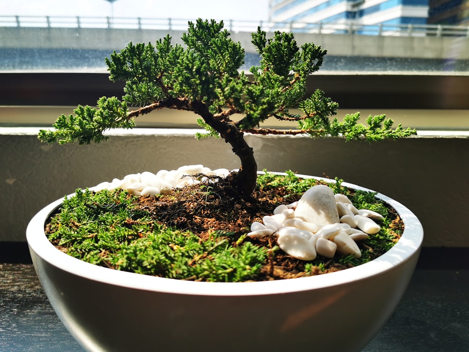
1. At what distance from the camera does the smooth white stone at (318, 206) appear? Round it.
Looking through the camera, the smooth white stone at (318, 206) is about 46 cm away.
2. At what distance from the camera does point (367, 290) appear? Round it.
Looking through the camera, point (367, 290) is about 37 cm away.
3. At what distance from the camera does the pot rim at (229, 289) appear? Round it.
Looking through the camera, the pot rim at (229, 289) is about 34 cm away.
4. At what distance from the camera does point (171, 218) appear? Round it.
Looking through the camera, point (171, 218) is about 46 cm away.
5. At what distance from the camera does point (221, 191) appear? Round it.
Looking through the camera, point (221, 191) is about 51 cm away.
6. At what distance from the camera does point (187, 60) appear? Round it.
Looking through the camera, point (187, 60) is about 41 cm away.
